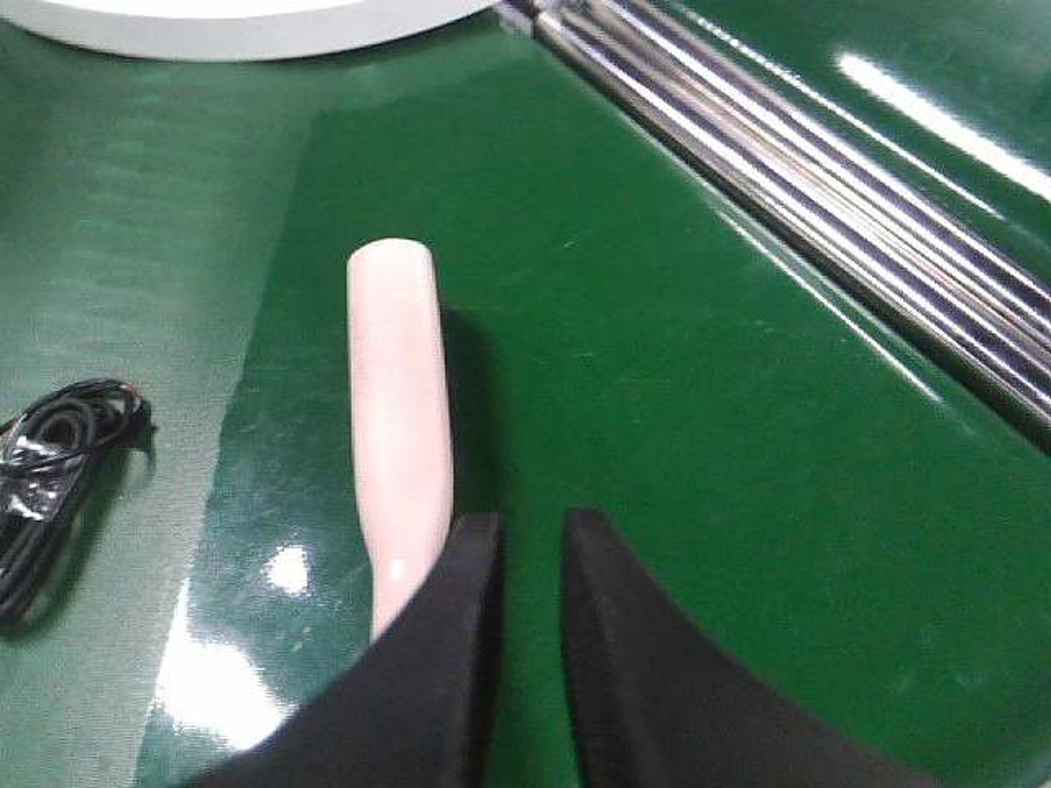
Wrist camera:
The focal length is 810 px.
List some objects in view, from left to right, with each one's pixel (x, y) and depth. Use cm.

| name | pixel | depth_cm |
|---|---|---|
| black cable bundle | [51, 452] | 35.5 |
| pink cylindrical object | [401, 442] | 31.4 |

